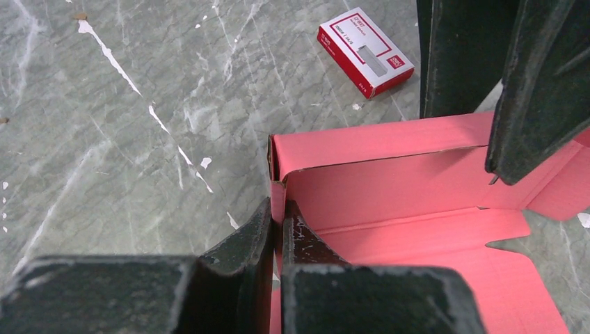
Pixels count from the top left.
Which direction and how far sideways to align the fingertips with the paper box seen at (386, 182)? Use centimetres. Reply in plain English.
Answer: The arm's lateral step to align the jaws with the paper box seen at (386, 182) is 5.1cm right.
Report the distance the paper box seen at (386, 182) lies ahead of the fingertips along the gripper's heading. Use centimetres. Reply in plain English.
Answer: For the fingertips to be even with the paper box seen at (386, 182), the arm must advance 0.8cm.
